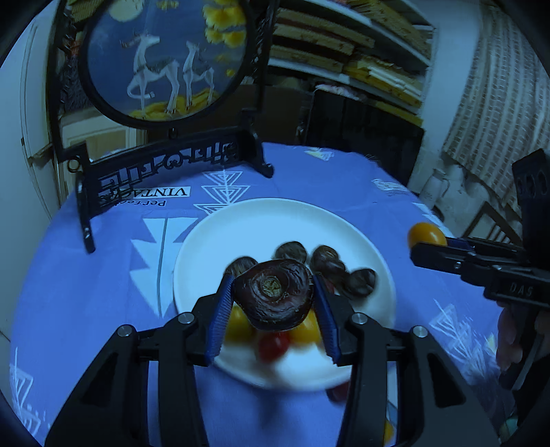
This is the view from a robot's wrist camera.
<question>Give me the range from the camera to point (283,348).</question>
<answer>6.5 in</answer>
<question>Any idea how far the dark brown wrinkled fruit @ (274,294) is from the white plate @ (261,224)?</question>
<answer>8.0 in</answer>
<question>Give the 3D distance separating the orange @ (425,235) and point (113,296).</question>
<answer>12.5 in</answer>
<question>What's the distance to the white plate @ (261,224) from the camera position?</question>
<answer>12.0 in</answer>
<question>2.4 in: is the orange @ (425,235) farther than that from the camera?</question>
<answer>Yep</answer>
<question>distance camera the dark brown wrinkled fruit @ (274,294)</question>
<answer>4.2 in</answer>
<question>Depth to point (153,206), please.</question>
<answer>12.3 in</answer>
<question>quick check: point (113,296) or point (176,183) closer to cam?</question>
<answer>Point (113,296)</answer>
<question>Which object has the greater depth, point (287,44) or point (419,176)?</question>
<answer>Point (419,176)</answer>
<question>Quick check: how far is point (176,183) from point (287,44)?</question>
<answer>40.9 in</answer>
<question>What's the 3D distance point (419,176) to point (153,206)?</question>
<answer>69.1 in</answer>
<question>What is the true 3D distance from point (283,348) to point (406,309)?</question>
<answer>7.8 in</answer>
